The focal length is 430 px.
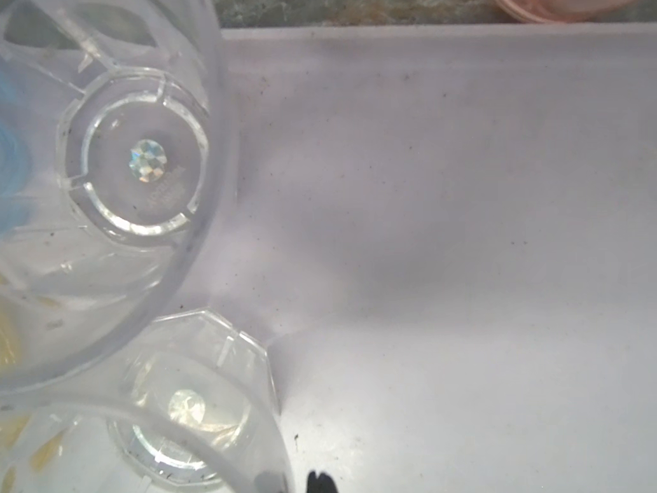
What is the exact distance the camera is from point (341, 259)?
0.511 feet

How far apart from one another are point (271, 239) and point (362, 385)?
6.1 cm

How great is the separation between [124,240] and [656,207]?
0.187m

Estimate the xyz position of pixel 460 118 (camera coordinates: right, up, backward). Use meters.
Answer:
(0.044, 0.041, -0.154)

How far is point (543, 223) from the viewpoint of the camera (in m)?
0.159

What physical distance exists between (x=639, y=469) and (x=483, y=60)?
0.151 m

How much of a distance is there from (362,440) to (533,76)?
135 millimetres

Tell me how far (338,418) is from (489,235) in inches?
3.28

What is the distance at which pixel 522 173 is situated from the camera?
0.157 m

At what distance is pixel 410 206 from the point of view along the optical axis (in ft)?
0.511

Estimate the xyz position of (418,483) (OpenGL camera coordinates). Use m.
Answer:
(0.033, -0.085, -0.165)

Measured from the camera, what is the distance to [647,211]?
161 mm

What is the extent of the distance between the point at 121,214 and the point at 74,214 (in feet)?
0.055

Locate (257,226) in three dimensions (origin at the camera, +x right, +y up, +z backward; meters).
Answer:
(-0.026, 0.007, -0.153)

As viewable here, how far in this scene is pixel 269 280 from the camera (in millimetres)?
155

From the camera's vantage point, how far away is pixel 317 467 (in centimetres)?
16.2

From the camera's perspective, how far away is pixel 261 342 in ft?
0.513

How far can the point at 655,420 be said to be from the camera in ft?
0.551
